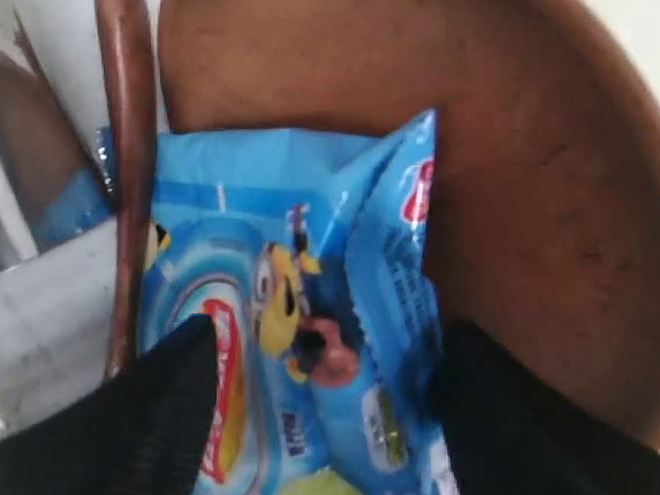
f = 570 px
Input: is the point at (122, 373) behind the point at (342, 454) depth-wise
Output: nope
Input: Which one is more distant from the lens: the point at (224, 493) or the point at (465, 431)?
Output: the point at (224, 493)
Input: How far apart are the point at (224, 493) and the point at (342, 454) in real space, point to point, in mm?
Output: 32 mm
Input: quick q: the point at (174, 362) under 200 mm from the cam?
Output: yep
Input: distance from camera to the point at (498, 400), in mm?
Output: 89 mm
Input: does the point at (615, 448) exceed 100 mm in distance from the camera
Output: nope
